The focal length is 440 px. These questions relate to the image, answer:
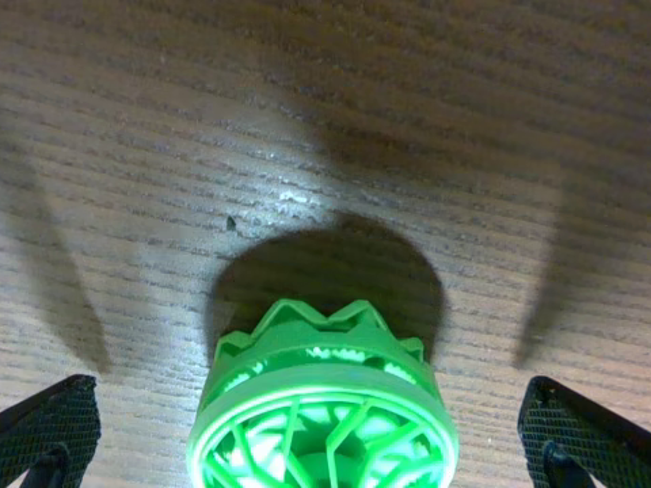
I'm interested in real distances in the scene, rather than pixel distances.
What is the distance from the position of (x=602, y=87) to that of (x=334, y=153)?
0.145 ft

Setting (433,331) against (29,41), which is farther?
(433,331)

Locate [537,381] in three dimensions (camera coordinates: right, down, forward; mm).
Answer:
(44, 28, 93)

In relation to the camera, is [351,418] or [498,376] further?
[498,376]

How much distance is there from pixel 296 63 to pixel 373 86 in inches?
0.50

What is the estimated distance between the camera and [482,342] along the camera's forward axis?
101 mm

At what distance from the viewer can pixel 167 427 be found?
111mm

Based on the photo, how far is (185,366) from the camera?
9.9 cm

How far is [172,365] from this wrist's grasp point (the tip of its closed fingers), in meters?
0.030

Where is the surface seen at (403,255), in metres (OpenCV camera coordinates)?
(0.015, 0.002, 0.087)

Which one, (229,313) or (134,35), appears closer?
(134,35)

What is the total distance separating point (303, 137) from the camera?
73 mm

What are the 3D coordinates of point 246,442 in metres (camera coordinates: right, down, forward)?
(-0.014, 0.035, 0.076)

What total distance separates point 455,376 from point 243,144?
0.073m

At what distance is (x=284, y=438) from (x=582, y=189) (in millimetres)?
69

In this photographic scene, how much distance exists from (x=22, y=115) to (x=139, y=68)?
21 mm

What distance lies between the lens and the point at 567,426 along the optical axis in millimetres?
81

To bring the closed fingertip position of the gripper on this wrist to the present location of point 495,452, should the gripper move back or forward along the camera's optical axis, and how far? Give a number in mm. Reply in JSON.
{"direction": "forward", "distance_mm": 29}

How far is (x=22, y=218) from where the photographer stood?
0.078 metres

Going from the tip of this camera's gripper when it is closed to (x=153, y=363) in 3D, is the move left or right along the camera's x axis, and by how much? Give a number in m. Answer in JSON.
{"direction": "left", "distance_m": 0.033}

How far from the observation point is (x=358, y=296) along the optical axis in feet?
0.301

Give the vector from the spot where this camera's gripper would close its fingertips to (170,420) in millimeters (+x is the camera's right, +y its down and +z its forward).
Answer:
(-33, 11, 14)

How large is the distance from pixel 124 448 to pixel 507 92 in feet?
0.401

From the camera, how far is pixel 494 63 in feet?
0.227

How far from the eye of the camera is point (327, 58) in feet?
0.221
